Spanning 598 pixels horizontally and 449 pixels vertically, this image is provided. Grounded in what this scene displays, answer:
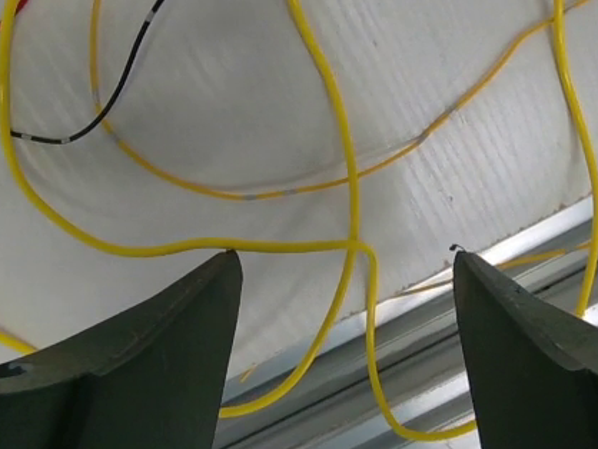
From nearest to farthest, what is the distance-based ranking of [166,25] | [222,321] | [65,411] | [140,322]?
[65,411], [140,322], [222,321], [166,25]

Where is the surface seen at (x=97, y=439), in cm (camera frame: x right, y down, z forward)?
(-2.4, 2.6, 6.9)

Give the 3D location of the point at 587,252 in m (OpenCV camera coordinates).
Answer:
(0.104, 0.011, 0.197)

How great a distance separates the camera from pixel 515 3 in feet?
0.549

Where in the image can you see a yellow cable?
(322, 63)

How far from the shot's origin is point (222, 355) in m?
0.130

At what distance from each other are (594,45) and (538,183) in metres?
0.049

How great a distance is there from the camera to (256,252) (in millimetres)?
189

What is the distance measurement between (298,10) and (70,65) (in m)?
0.069

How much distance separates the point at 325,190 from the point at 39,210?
0.293 ft

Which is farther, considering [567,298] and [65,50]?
[567,298]

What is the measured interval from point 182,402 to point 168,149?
0.095 metres

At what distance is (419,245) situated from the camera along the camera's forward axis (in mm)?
191

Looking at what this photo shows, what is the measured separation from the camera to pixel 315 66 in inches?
6.72

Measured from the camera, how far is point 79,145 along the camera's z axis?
6.88 inches

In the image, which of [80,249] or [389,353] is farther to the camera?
[389,353]

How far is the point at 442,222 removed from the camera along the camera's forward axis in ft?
0.620

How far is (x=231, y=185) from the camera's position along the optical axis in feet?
0.594
